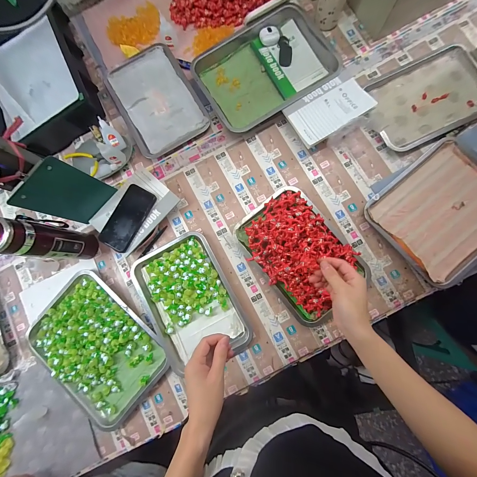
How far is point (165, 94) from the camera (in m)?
0.621
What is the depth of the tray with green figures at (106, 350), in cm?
57.8
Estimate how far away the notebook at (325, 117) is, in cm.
56.0
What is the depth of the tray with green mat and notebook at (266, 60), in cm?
61.4
